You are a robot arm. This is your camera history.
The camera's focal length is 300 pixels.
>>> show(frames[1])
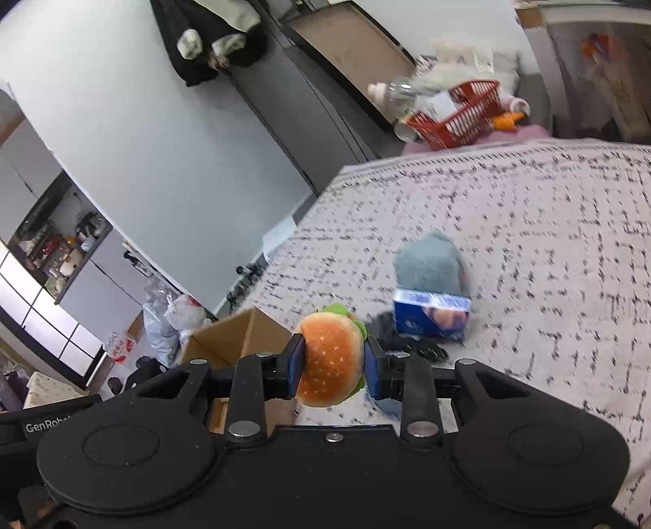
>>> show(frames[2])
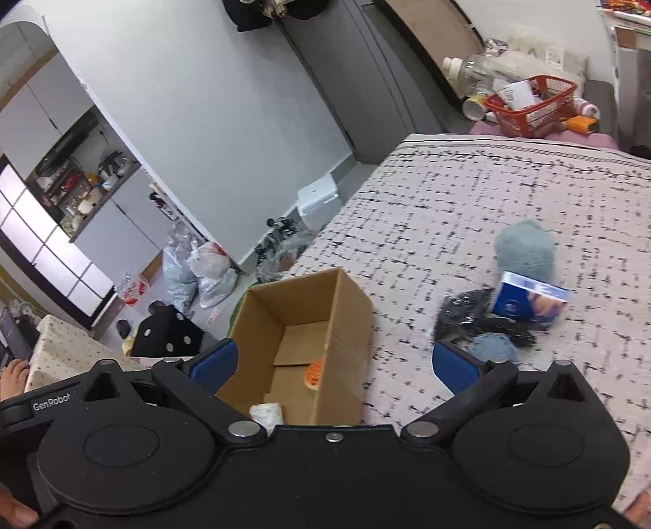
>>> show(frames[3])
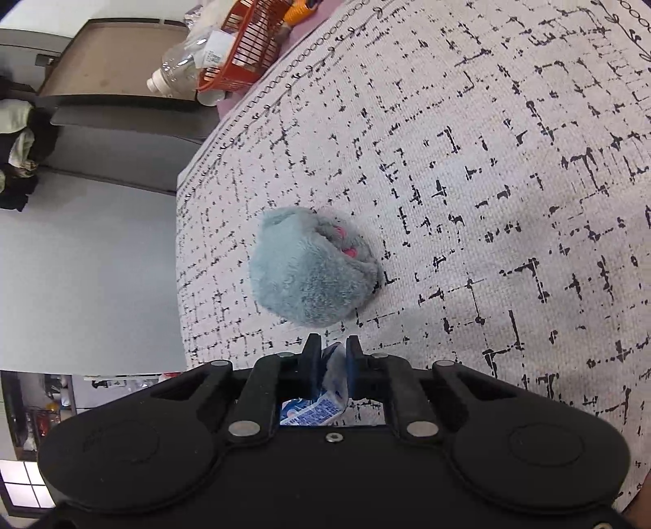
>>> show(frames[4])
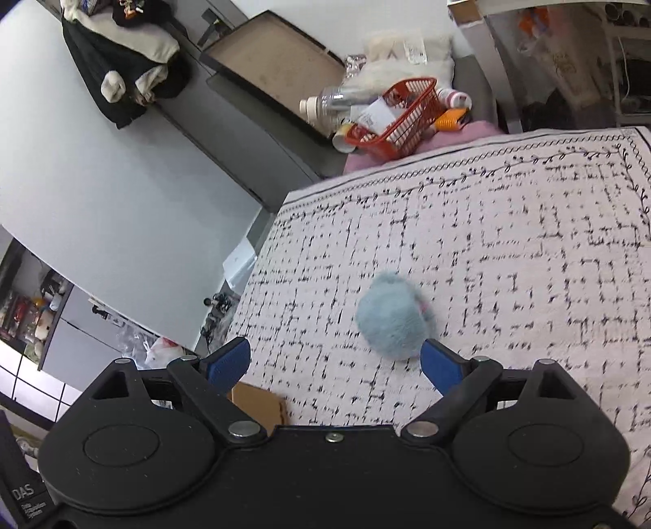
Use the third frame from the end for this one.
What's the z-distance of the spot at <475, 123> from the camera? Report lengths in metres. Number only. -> 0.651
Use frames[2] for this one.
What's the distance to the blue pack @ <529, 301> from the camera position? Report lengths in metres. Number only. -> 0.242
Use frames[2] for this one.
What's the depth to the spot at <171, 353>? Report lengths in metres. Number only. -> 1.089
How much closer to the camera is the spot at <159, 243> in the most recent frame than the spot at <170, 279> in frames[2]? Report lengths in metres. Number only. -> 0.229
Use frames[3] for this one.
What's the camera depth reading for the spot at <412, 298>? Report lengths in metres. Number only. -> 0.197
